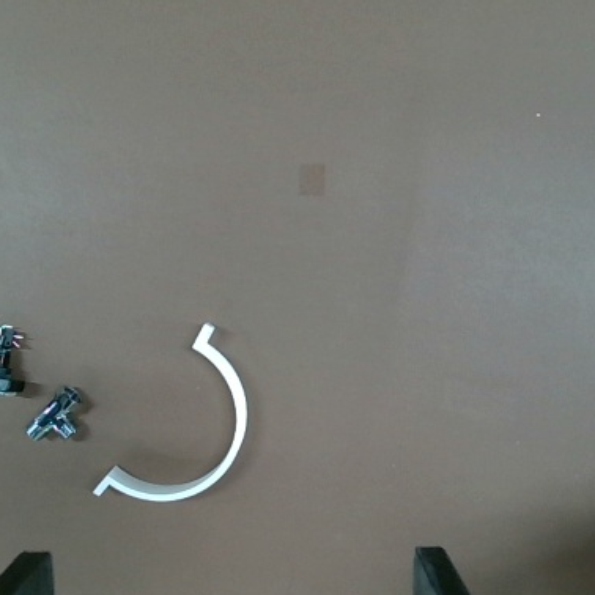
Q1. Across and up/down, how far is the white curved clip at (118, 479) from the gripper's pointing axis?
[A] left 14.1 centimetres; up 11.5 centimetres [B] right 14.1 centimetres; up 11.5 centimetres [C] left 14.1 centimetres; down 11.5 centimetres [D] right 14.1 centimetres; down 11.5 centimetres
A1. C

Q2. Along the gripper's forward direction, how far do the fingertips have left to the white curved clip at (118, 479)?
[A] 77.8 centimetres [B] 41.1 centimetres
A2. B

